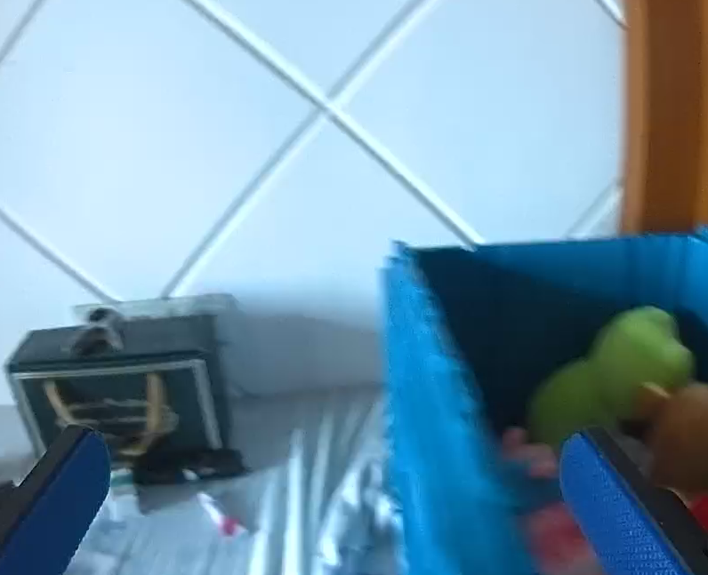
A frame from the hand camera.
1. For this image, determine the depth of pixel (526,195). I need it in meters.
0.771 meters.
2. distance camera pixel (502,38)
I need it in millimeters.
680 millimeters.
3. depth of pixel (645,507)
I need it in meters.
0.078 meters.
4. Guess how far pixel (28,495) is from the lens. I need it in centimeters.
7.7 centimeters.
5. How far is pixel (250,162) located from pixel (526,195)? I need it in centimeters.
39.8 centimeters.
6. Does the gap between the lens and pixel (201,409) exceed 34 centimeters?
Yes.
